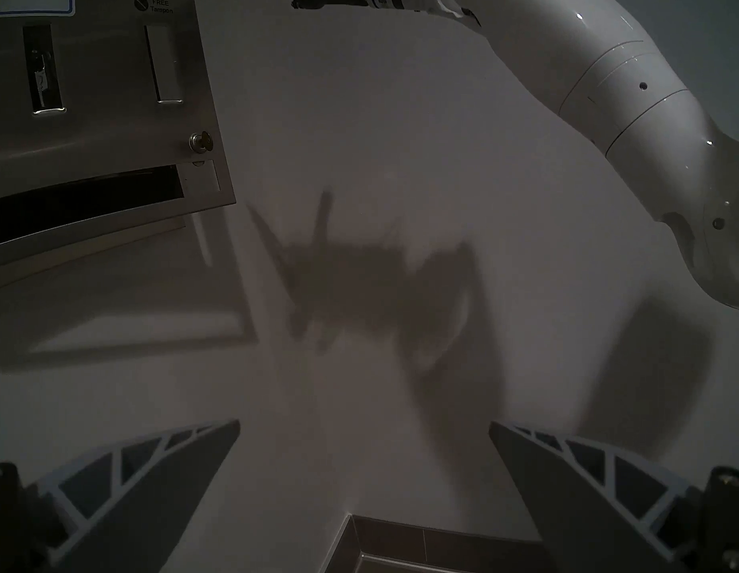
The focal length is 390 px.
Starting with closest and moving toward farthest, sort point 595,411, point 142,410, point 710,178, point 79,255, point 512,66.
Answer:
point 710,178 < point 512,66 < point 79,255 < point 142,410 < point 595,411

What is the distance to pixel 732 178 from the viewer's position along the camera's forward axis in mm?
218

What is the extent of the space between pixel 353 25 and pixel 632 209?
0.527 meters

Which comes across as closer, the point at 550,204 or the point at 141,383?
the point at 141,383

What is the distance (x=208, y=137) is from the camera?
20.61 inches

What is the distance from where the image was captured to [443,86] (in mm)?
604

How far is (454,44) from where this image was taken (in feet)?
1.909

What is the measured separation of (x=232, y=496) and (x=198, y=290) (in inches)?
13.47

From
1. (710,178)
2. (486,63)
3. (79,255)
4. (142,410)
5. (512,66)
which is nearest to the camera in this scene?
(710,178)

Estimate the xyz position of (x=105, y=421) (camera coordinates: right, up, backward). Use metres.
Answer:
(-0.306, -0.152, -0.403)

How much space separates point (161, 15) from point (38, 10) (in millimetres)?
174

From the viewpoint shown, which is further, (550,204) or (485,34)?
(550,204)

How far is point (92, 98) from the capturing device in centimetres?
37.0

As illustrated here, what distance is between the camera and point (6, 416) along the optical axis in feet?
0.988

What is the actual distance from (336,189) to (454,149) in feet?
0.716

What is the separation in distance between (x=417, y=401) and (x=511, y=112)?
1.841ft

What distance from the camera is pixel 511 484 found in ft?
2.605

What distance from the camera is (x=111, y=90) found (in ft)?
1.279

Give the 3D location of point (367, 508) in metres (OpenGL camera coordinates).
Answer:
(-0.002, -0.587, -0.962)

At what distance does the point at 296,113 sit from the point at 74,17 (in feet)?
1.321

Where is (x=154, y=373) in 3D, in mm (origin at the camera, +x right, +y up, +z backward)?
(-281, -112, -477)

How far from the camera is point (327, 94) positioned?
669mm

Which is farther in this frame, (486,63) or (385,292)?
(385,292)
